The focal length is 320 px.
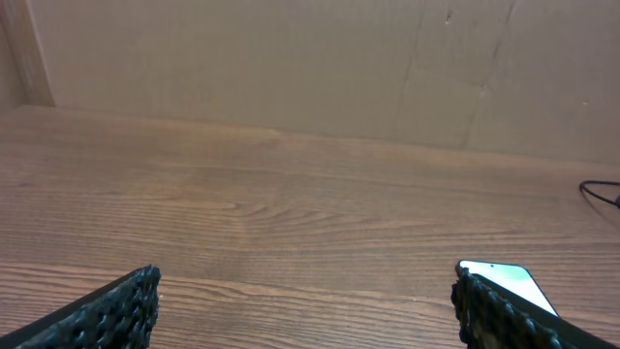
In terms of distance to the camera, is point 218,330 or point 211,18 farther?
point 211,18

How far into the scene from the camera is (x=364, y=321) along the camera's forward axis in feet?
0.90

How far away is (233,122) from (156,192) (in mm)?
251

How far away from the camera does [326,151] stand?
555 millimetres

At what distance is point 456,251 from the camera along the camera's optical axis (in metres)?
0.36

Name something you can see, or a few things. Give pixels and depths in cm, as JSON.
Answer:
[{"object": "cardboard wall", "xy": [310, 68], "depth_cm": 56.5}]

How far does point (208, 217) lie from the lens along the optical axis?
37.5 cm

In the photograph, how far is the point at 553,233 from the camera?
40.9 cm

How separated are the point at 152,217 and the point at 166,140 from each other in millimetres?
218

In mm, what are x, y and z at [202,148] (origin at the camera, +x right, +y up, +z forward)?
(-180, 44, 524)

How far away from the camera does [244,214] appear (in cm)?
38.4

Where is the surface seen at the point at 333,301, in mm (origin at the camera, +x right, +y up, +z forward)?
(21, -116, 287)

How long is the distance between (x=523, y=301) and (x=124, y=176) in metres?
0.47

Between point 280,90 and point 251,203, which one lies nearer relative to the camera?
point 251,203

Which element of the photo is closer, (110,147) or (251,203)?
(251,203)

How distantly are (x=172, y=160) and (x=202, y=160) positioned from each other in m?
0.04

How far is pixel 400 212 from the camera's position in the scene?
16.44 inches

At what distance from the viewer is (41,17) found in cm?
53.7
